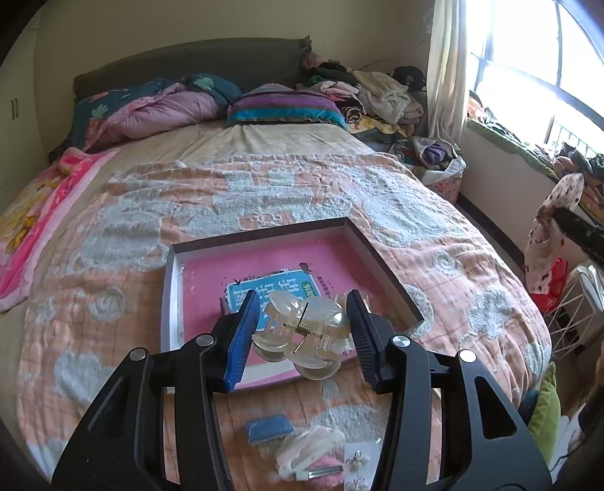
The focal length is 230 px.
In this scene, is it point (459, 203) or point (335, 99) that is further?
point (459, 203)

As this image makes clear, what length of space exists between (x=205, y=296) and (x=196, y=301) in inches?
0.55

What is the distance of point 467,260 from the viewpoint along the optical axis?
0.386m

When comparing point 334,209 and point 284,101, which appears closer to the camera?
point 334,209

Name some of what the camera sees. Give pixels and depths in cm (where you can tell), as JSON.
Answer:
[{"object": "shallow tray", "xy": [171, 302], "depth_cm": 26.3}, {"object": "blue printed card", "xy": [257, 293]}, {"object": "earring card", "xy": [357, 461]}, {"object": "wire rack", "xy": [578, 302]}, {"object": "bow", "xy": [547, 242]}, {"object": "blue clip", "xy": [270, 429], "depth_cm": 15.8}]

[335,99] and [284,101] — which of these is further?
[335,99]

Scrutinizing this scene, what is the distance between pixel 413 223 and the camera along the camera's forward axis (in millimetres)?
473

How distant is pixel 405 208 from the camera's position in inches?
20.45

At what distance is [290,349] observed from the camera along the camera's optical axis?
0.317 feet

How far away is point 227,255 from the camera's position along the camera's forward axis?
1.166 ft

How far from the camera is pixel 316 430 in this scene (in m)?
0.167

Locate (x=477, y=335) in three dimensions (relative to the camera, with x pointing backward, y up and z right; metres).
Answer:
(-0.266, -0.150, 0.278)

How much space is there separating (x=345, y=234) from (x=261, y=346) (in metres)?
0.332

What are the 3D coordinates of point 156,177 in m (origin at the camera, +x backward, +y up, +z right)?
(-0.541, 0.175, -0.406)

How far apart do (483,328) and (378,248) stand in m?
0.242

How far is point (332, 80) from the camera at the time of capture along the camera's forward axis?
1.405 metres

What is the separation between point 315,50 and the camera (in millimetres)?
1578

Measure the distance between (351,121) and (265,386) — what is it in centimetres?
163.0
